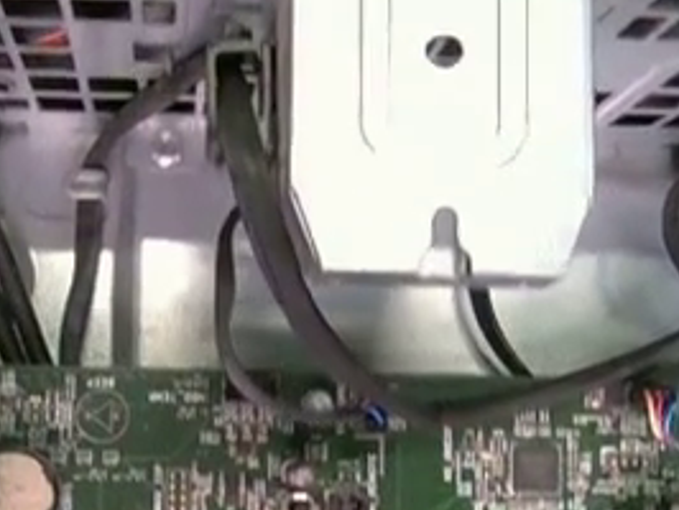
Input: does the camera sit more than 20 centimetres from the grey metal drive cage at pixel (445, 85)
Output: No.
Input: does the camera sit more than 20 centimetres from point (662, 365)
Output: Yes.
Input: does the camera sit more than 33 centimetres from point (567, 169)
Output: No.
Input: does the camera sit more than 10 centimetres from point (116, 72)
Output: Yes.
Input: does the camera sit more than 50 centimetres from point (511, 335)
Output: No.
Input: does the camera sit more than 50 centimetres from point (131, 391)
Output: No.
